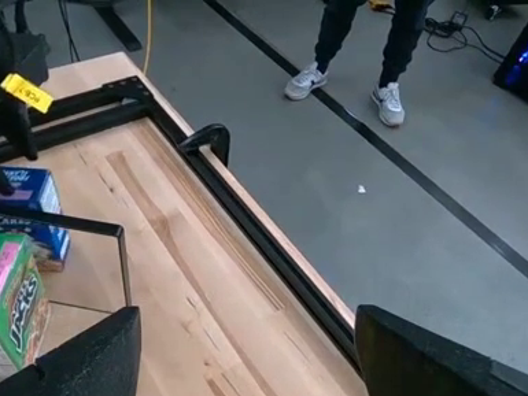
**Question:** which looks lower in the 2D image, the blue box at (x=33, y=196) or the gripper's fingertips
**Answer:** The gripper's fingertips are lower in the 2D image.

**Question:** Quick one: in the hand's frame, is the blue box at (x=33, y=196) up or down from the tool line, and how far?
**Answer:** Move the gripper 4.6cm down.

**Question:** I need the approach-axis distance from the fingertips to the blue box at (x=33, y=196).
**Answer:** Looks like 30.9cm.

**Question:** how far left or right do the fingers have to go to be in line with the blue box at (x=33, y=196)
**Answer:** 17.7cm to the left, more or less.

